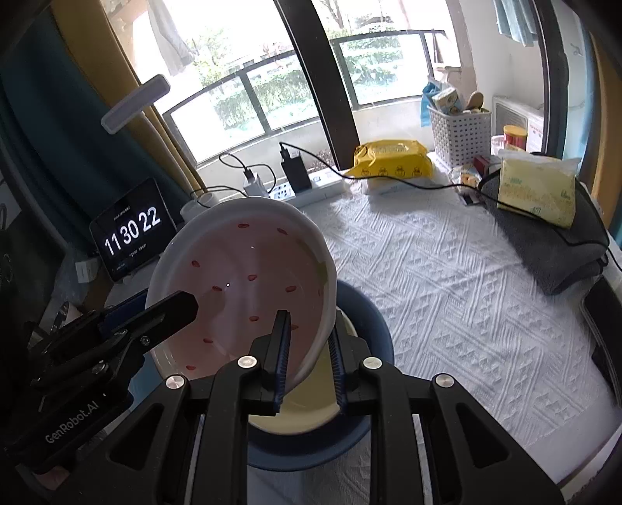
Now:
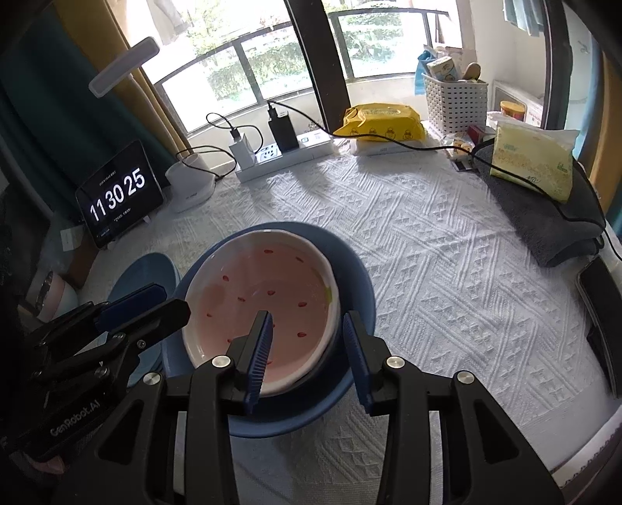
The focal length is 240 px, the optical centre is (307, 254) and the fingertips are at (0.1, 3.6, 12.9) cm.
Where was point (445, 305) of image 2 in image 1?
[456, 341]
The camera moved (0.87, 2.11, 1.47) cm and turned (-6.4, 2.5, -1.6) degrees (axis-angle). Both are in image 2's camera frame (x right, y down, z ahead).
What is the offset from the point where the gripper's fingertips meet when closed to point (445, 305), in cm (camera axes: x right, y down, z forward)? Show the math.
Match in image 1: (456, 341)
Lens distortion: too large to triangulate
Estimated depth ≈ 19.1 cm
Right of the camera ≈ 12.7 cm
Down from the camera ≈ 4.7 cm
Offset = (right, down, depth) − fingertips = (12.7, 4.7, 19.1) − (0.1, 3.6, 12.9) = (12.6, 1.1, 6.2) cm
Between the fingers? no
